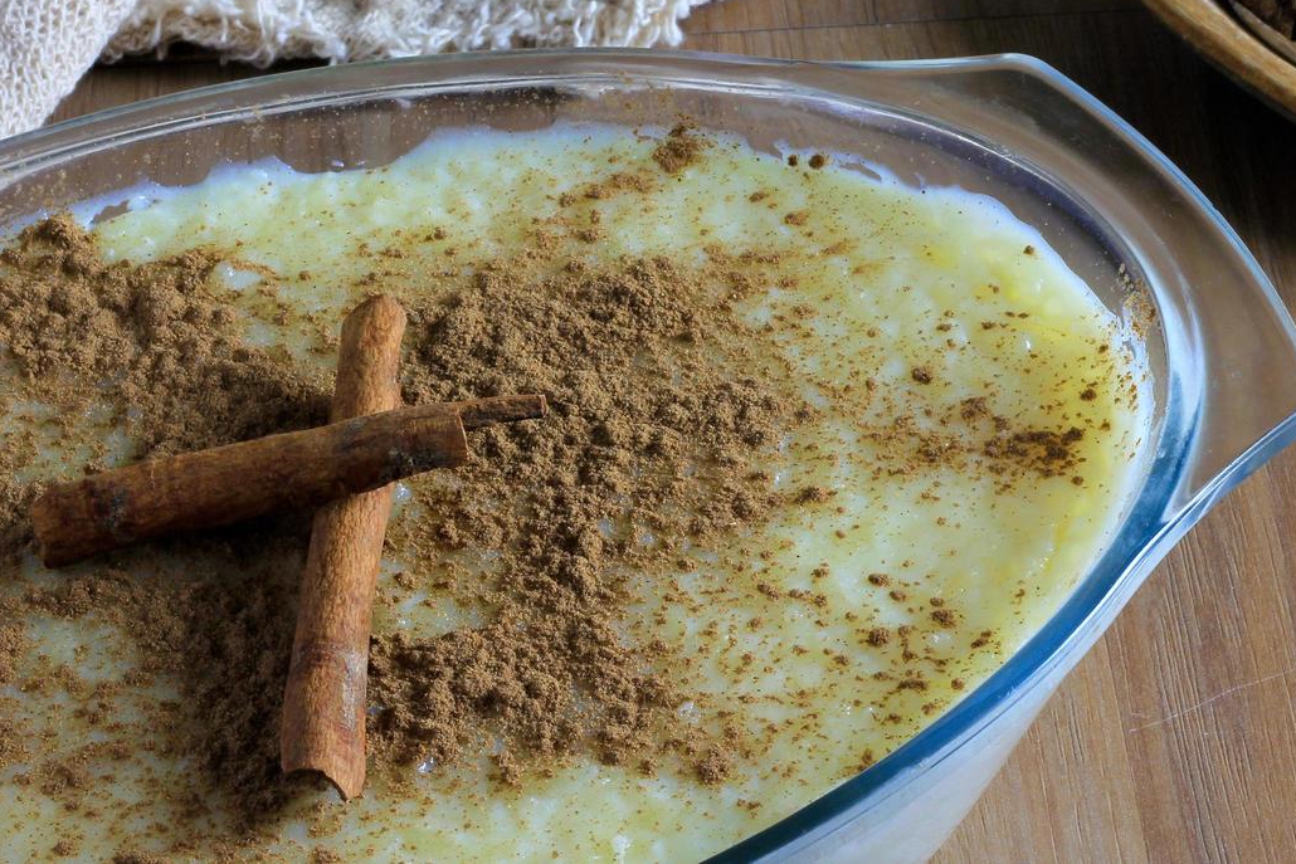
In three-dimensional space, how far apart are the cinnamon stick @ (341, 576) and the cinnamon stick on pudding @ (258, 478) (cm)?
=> approx. 2.2 cm
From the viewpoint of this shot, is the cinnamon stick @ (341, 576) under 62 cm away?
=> yes
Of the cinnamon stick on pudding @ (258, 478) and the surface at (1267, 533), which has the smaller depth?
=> the cinnamon stick on pudding @ (258, 478)
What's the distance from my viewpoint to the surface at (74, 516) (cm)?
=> approx. 41.7 cm
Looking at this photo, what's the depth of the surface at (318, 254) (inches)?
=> approx. 18.5 in
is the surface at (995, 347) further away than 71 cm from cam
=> no
